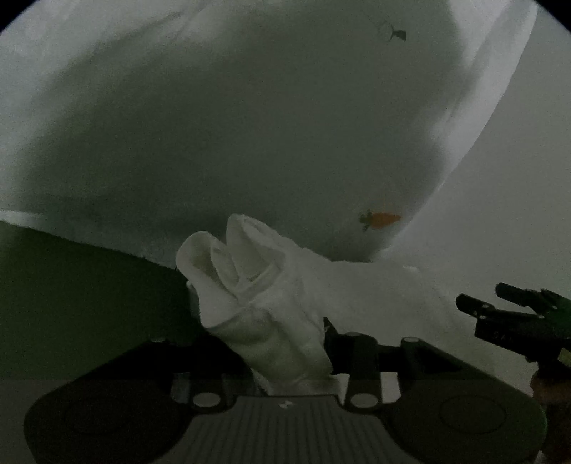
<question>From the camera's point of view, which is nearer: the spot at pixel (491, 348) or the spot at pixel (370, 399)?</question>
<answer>The spot at pixel (370, 399)</answer>
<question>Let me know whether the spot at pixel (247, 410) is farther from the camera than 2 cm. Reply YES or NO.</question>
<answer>YES</answer>
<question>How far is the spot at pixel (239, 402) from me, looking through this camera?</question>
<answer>About 6.0 cm</answer>
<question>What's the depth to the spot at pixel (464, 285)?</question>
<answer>About 35.9 cm</answer>
